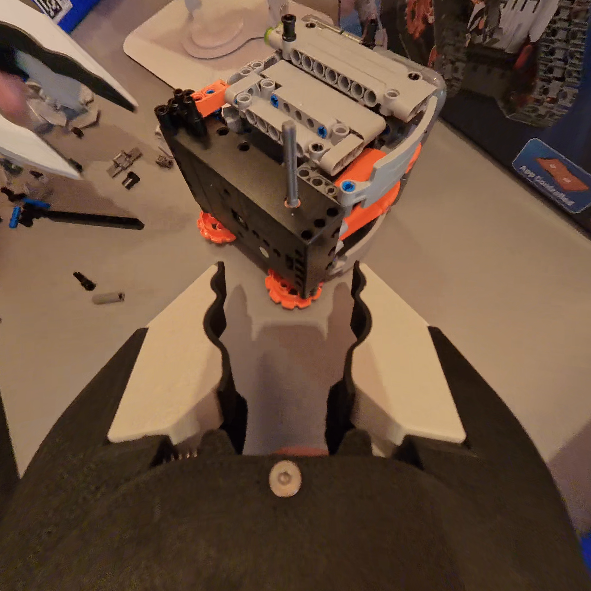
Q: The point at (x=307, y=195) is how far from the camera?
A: Its depth is about 119 millimeters.
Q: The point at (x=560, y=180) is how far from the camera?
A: Its depth is about 177 millimeters.
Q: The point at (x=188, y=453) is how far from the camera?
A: Its depth is about 67 millimeters.
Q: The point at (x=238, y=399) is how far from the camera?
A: Its depth is about 185 millimeters.
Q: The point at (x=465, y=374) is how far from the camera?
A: Its depth is about 76 millimeters.
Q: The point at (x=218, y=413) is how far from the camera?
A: Its depth is about 71 millimeters.
